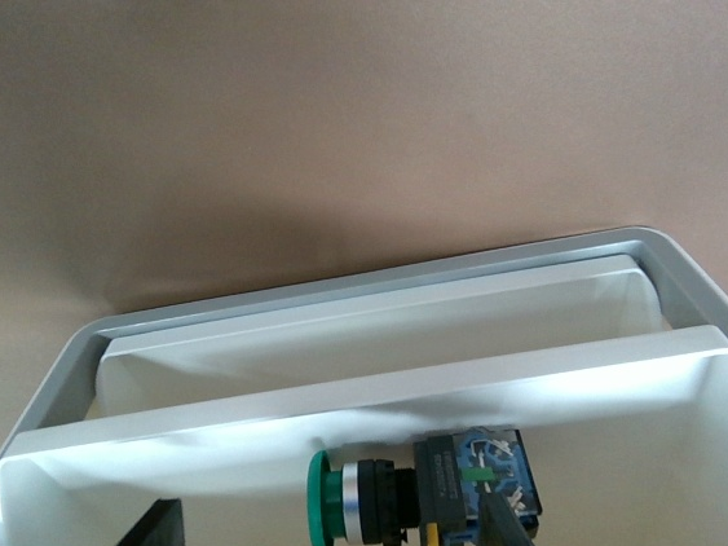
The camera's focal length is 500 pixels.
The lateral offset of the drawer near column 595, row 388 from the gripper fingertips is 8.5 cm to the right.
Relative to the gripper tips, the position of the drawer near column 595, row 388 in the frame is higher.
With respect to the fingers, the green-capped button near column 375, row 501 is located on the right.
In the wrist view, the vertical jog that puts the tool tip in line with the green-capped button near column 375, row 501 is 0.1 cm up.
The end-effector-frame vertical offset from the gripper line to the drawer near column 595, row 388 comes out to 3.9 cm up.
